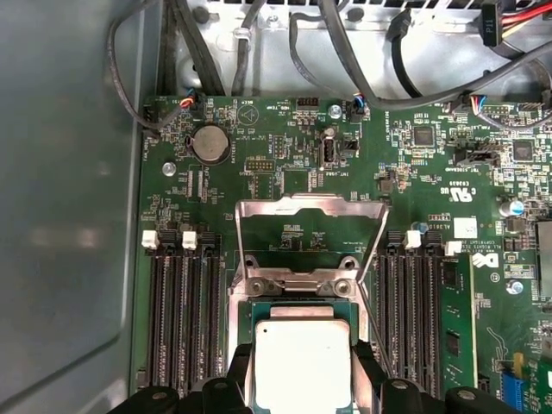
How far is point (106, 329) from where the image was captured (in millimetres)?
161

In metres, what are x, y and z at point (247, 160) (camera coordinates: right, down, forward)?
(-0.016, -0.029, 0.195)

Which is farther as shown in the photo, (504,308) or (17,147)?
(504,308)

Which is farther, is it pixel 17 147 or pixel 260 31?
pixel 260 31

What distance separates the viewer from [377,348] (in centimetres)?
18.3

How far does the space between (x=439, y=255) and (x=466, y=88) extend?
0.09 m

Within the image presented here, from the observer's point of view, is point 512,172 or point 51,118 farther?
point 512,172

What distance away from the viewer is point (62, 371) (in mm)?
128

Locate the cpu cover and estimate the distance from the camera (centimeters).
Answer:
(267, 207), 19.2 centimeters

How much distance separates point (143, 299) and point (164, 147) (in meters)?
0.09

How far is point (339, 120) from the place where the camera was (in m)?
0.20

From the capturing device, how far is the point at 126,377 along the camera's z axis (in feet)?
0.59

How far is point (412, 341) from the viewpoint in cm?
18.3

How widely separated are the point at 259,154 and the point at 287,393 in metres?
0.12

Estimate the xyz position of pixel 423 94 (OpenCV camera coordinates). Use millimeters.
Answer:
(93, -74, 214)

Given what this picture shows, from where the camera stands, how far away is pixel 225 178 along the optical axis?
194 mm

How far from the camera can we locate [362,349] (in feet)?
0.47

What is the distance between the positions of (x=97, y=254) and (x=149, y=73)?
0.379 ft
